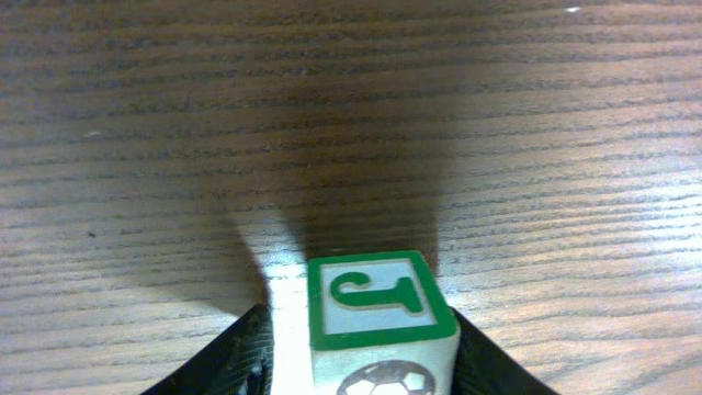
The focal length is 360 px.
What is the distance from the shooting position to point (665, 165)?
0.094 m

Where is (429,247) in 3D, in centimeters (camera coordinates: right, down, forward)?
(2.0, 1.3, 9.5)

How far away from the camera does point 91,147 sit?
0.238 feet

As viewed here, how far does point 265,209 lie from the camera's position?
0.276 feet

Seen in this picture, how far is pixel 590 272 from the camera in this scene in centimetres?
10.8

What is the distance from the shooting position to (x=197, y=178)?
78mm

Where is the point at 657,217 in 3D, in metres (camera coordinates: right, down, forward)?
(0.088, 0.006, 0.102)

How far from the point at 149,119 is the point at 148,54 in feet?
0.041

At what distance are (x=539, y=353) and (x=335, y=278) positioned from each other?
0.087 metres

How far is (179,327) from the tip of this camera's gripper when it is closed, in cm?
4.7

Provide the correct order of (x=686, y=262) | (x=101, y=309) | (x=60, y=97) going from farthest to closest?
(x=686, y=262), (x=101, y=309), (x=60, y=97)

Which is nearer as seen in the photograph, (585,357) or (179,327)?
(179,327)

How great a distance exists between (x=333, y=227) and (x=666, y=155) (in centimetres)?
8.9

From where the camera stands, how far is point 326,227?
8.8 centimetres

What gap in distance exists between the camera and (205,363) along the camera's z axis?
0.206ft

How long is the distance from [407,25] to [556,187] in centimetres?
5.7

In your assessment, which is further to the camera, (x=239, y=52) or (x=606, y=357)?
(x=606, y=357)

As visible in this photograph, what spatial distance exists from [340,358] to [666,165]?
98mm

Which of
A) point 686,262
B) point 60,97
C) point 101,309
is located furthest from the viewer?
point 686,262

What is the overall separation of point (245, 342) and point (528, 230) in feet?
0.254

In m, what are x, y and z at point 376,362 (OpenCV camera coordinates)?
(0.004, 0.032, 0.069)

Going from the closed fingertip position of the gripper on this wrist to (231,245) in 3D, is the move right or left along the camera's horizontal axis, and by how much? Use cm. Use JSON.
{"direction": "left", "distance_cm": 2.9}

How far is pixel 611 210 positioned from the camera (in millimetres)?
99

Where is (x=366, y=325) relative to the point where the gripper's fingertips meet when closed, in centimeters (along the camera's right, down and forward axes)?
(0.3, -0.8, -2.4)

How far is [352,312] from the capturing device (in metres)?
0.073

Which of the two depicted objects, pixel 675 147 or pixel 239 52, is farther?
pixel 675 147

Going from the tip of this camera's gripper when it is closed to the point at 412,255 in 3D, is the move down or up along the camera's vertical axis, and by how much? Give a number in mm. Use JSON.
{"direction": "up", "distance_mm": 20}
